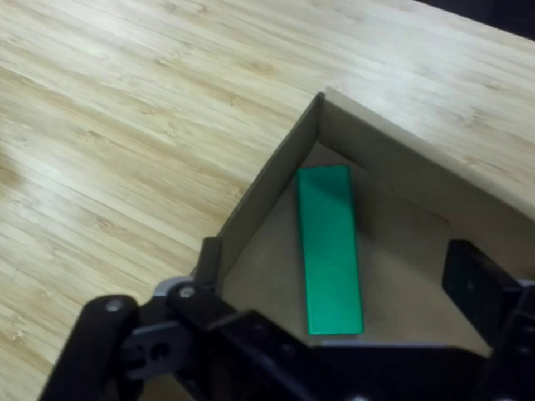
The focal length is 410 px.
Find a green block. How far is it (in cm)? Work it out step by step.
Position in the image: (325, 210)
Edges: (322, 167), (336, 334)
Apparent size = sqrt((336 - 322)**2 + (334 - 167)**2) = 168 px
True size ~ 9.0 cm
Distance = focal length * true size / apparent size = 410 * 9.0 / 168 = 22.0 cm
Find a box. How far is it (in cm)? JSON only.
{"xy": [429, 204], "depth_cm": 22.4}
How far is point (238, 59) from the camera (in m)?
0.261
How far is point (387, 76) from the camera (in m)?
0.247
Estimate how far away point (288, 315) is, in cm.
23.8
